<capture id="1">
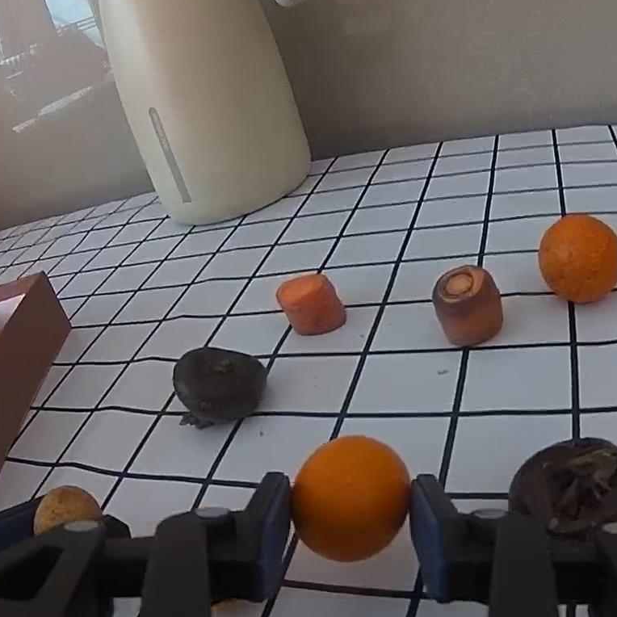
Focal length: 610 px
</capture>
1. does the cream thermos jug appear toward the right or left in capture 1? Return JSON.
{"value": "left"}
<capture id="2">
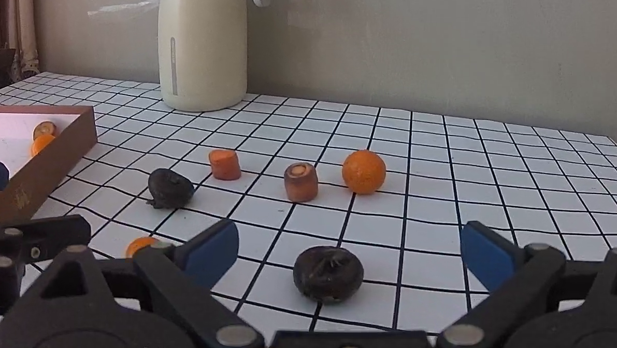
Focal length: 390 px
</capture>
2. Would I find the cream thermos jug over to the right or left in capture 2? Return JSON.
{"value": "left"}
